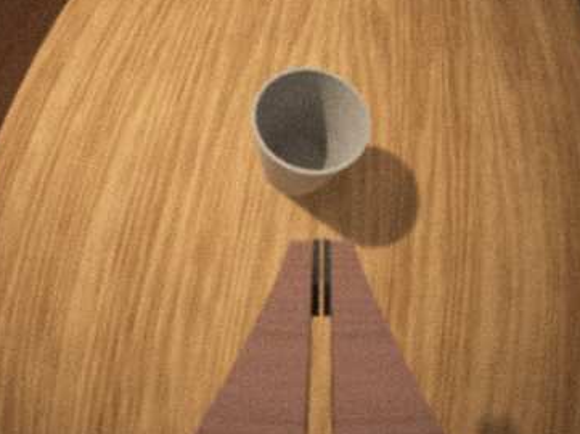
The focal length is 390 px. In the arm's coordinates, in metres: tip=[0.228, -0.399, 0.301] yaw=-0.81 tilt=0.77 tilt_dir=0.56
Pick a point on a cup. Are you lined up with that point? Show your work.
Cup: at (307, 127)
Going straight down, the gripper lands at: (270, 291)
Gap right in the picture ≈ 0.025 m
Gap up in the picture ≈ 0.144 m
Picture right, in the arm's axes = (cos(yaw), sin(yaw)) = (cos(-0.81), sin(-0.81)) = (0.689, -0.724)
Picture up, in the arm's axes = (-sin(yaw), cos(yaw)) = (0.724, 0.689)
Move = gap right × picture right + gap up × picture up = 0.025 × (0.689, -0.724) + 0.144 × (0.724, 0.689) = (0.121, 0.081) m
Goal = tip + move = (0.228, -0.399) + (0.121, 0.081) = (0.349, -0.318) m
Length of the move = √(0.121² + 0.081²) = 0.146 m
Lined up (within 0.02 m)? 0.146 ≥ 0.02, so no
